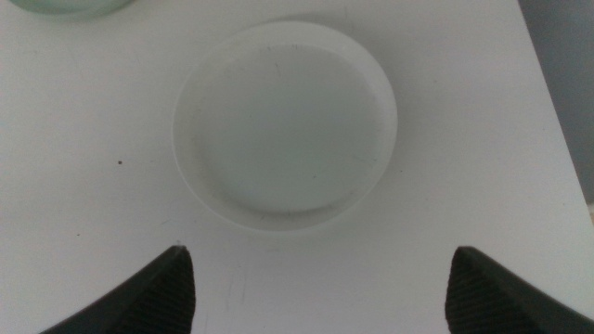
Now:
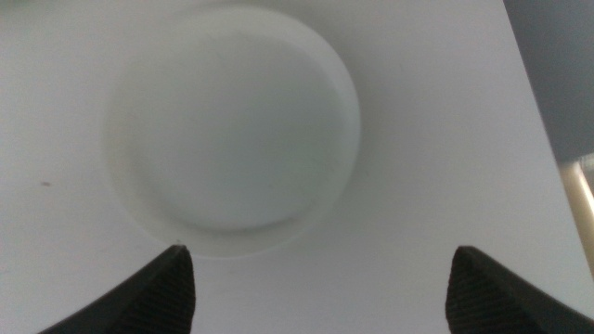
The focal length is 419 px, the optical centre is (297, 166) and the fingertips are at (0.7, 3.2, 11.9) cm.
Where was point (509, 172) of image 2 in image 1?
[531, 174]
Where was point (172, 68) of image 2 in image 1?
[235, 71]
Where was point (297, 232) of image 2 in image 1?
[334, 218]
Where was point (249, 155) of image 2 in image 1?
[296, 149]
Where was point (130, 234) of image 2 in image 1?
[190, 209]
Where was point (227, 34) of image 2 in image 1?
[284, 46]
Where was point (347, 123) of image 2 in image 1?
[385, 126]
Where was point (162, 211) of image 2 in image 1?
[219, 191]
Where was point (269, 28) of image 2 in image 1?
[321, 42]
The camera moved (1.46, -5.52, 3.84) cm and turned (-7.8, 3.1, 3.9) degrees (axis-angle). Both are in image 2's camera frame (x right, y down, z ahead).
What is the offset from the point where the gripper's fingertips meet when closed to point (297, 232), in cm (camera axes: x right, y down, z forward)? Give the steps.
Match in image 1: (334, 218)
Lens distortion: small
Without the rotation = (334, 218) rotated by (7.8, -3.1, -3.9) degrees = (313, 159)
Parallax in y = 159 - 232 = -73 px
Pixels from centre = 159 - 166 = -7 px
Depth = (focal length · move down - pixels from centre · move ahead) / parallax = (419 · (-5.52) - (-7) · 3.84) / (-73) = (-2312.88 - (-26.88)) / (-73) = -2286 / (-73) = 31.3 cm
Right of the camera = (x - centre x) · depth / focal length = (297 - 297) · 31.3 / 419 = 0.0 cm
Down from the camera = (y - centre y) · depth / focal length = (232 - 166) · 31.3 / 419 = 4.9 cm
Offset = (right, down, depth) - fingertips = (0.0, 4.9, 31.3) - (0.7, 3.2, 11.9) = (-0.7, 1.7, 19.4) cm
Between the fingers? no
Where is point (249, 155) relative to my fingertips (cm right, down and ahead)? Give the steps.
Match in image 1: (296, 149)
Lens distortion: small
Without the rotation = (296, 149) rotated by (7.8, -3.1, -3.9) degrees = (270, 92)
Parallax in y = 92 - 155 = -63 px
Pixels from centre = 92 - 166 = -74 px
Depth = (focal length · move down - pixels from centre · move ahead) / parallax = (419 · (-5.52) - (-74) · 3.84) / (-63) = (-2312.88 - (-284.16)) / (-63) = -2028.72 / (-63) = 32.2 cm
Right of the camera = (x - centre x) · depth / focal length = (249 - 297) · 32.2 / 419 = -3.7 cm
Down from the camera = (y - centre y) · depth / focal length = (155 - 166) · 32.2 / 419 = -0.8 cm
Offset = (right, down, depth) - fingertips = (-3.7, -0.8, 32.2) - (0.7, 3.2, 11.9) = (-4.4, -4.0, 20.3) cm
Between the fingers? no
